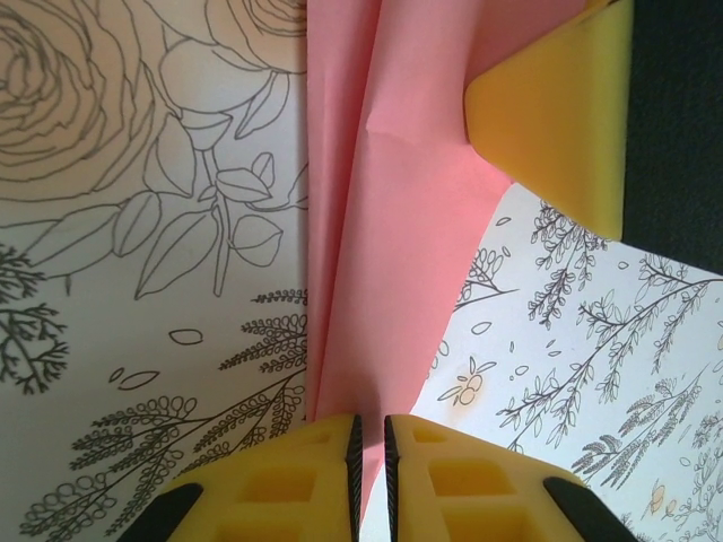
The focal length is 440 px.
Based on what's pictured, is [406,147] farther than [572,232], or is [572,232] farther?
[572,232]

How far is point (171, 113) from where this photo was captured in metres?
0.067

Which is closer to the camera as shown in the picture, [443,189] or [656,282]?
[443,189]

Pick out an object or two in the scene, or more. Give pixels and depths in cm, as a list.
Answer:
- folded pink paper [383,227]: 8.7 cm

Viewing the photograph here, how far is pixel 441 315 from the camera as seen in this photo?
0.339 ft

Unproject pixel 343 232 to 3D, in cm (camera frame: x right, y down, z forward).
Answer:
(-0.4, -0.8, 8.5)

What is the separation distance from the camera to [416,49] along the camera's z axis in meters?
0.081

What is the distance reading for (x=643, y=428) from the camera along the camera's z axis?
0.172 metres

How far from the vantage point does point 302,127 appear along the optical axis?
0.256 feet

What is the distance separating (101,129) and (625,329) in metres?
0.158

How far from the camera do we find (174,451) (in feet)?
0.261

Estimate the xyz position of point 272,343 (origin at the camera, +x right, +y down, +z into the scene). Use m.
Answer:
(-0.018, 0.014, 0.084)

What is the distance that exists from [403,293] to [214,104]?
51mm

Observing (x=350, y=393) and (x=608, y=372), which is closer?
(x=350, y=393)

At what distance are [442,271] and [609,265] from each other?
0.225ft

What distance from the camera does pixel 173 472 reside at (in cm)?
8.0

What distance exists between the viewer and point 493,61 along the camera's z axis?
0.279ft

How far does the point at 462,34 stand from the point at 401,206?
0.115ft
